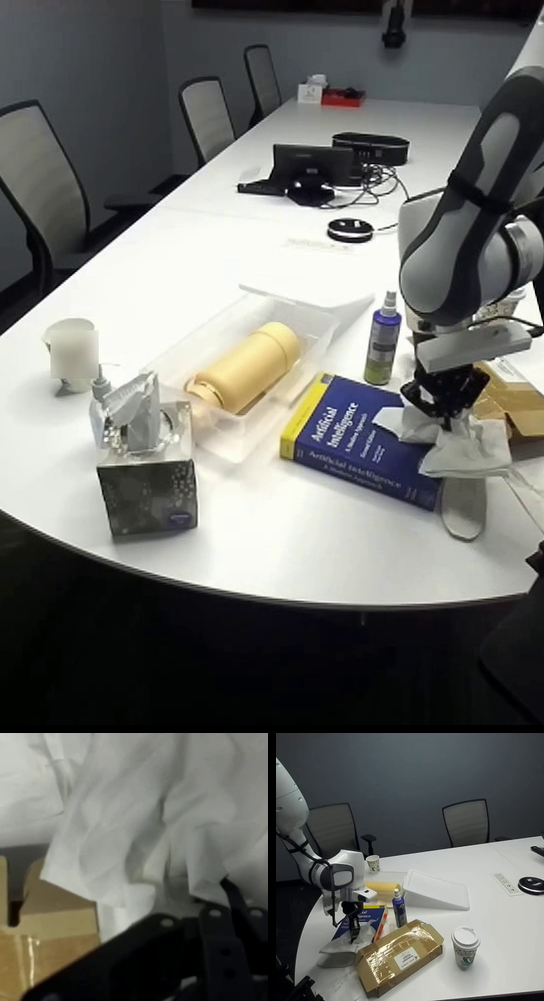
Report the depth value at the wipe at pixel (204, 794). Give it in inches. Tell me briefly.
Roughly 5.8 inches from the viewpoint.
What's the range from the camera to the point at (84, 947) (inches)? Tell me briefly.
Maybe 7.0 inches.
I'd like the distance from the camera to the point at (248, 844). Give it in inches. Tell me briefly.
Maybe 5.8 inches.
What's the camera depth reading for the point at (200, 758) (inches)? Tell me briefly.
Roughly 5.8 inches from the viewpoint.
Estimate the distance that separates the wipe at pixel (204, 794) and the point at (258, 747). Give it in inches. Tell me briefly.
I get 1.2 inches.
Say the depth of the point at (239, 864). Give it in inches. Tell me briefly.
Approximately 5.8 inches.
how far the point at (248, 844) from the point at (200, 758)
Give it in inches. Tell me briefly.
I'd say 1.7 inches.
